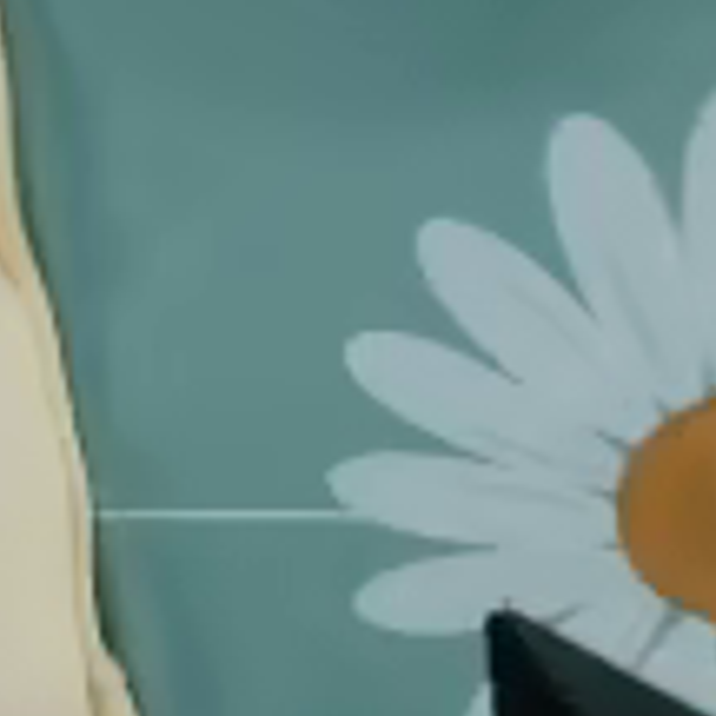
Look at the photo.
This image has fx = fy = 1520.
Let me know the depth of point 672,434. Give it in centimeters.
21.4 cm
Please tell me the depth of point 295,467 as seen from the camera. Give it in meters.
0.231 m
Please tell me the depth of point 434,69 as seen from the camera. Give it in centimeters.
19.9 cm
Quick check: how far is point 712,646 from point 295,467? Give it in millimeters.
66 mm
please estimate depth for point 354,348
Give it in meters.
0.219 m
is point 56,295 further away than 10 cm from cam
Yes
